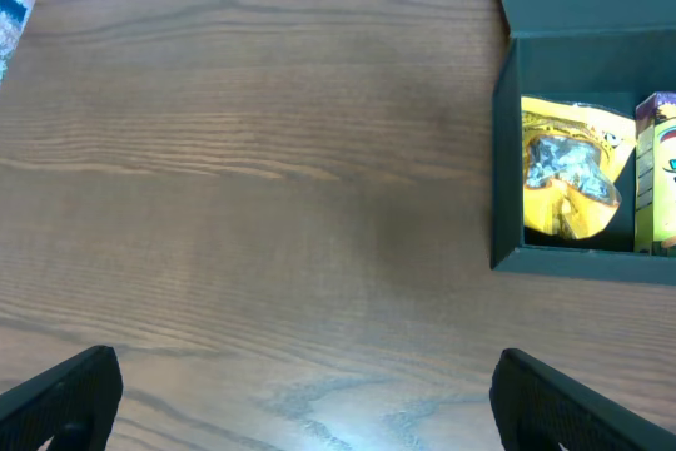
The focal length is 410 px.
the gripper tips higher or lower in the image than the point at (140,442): higher
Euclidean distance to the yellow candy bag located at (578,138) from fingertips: 335 mm
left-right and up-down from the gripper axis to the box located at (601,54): 246 mm to the right, 53 mm up
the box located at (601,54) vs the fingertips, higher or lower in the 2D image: higher
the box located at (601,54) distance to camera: 331 mm
